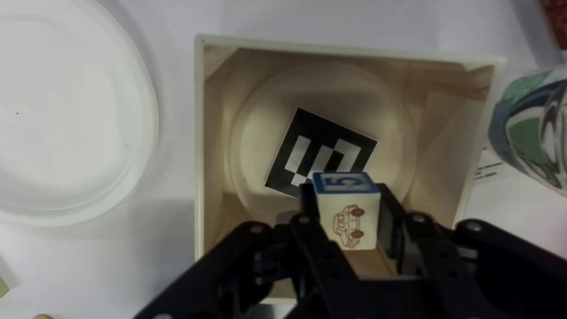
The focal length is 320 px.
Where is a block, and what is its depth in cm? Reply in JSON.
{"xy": [347, 193], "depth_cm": 14.9}
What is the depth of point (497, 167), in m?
0.219
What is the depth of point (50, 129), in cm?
20.2
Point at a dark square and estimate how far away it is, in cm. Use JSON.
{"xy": [324, 138], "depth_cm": 20.6}
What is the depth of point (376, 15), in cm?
18.7
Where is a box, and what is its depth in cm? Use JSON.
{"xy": [437, 85], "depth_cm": 18.2}
